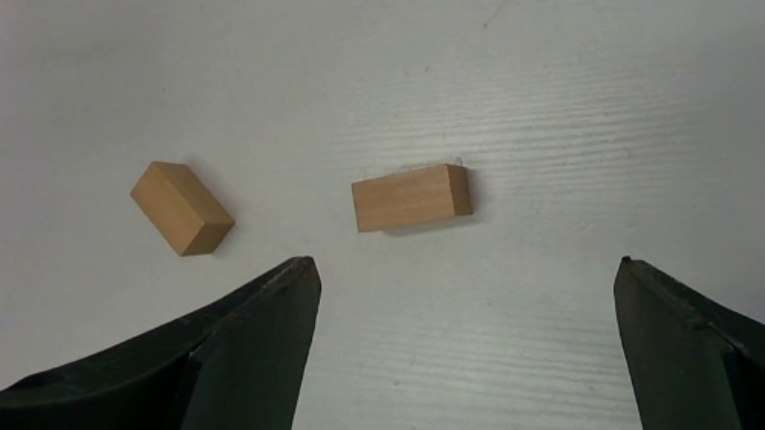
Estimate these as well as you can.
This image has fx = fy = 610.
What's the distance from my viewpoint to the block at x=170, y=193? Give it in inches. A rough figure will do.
13 inches
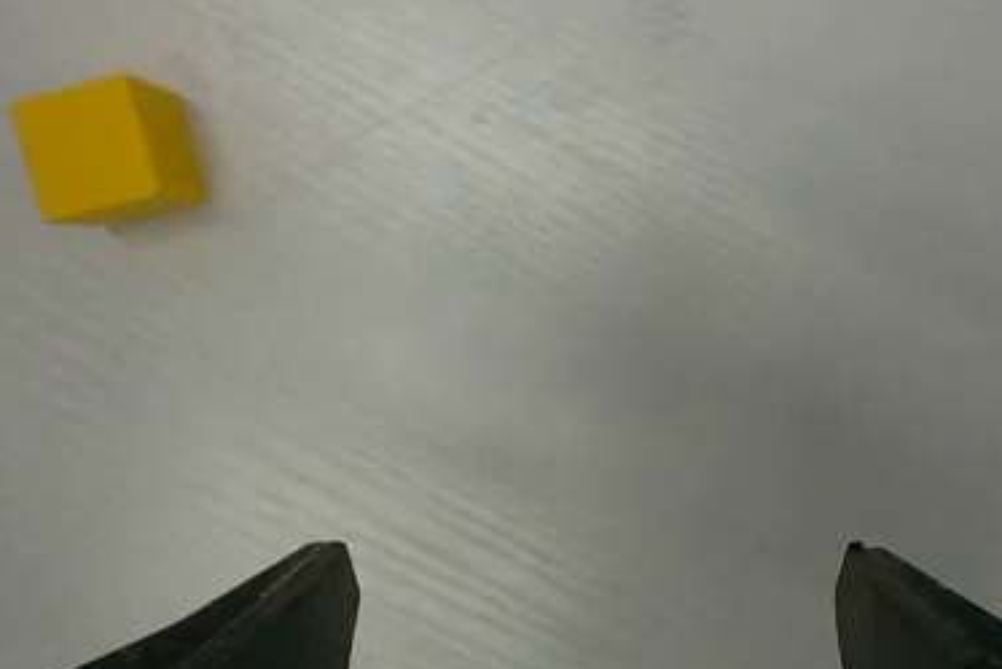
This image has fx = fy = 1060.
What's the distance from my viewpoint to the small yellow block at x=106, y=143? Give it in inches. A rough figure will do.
8 inches
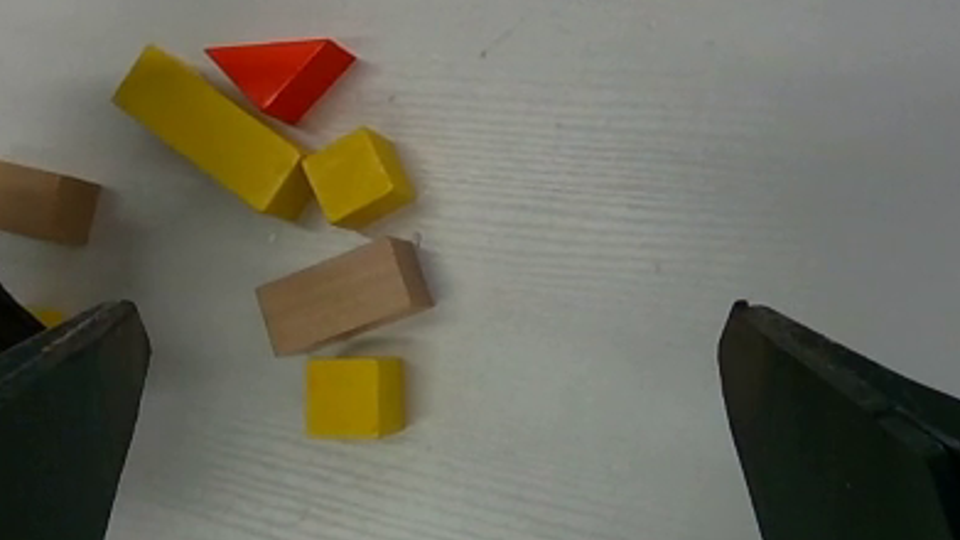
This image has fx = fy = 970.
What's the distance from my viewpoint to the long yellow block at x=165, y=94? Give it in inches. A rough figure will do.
13 inches
